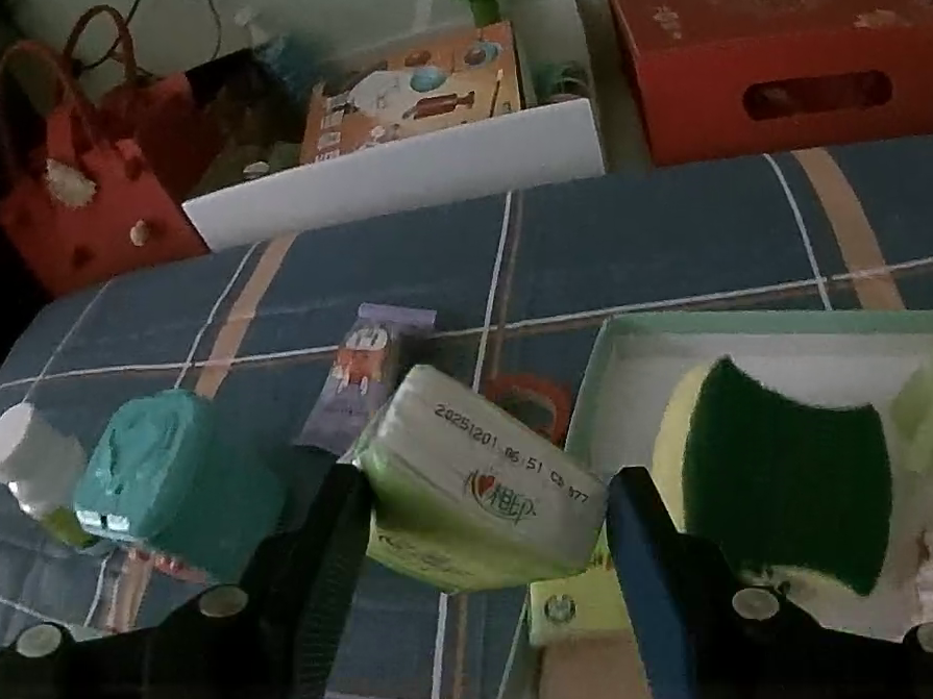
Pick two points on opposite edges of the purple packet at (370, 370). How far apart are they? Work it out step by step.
Actual span ≈ 9.7 cm
Endpoints: (329, 451), (403, 307)
Span in the image = √((403 - 329)² + (451 - 307)²) = 162 px
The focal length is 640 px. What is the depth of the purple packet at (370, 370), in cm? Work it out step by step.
Depth = focal length · actual span / span in the image = 640 · 9.7 / 162 = 38.3 cm
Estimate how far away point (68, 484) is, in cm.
31.7
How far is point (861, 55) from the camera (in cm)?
46.4
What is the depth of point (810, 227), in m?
0.364
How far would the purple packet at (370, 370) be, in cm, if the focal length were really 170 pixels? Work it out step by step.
Depth = focal length · actual span / span in the image = 170 · 9.7 / 162 = 10.2 cm
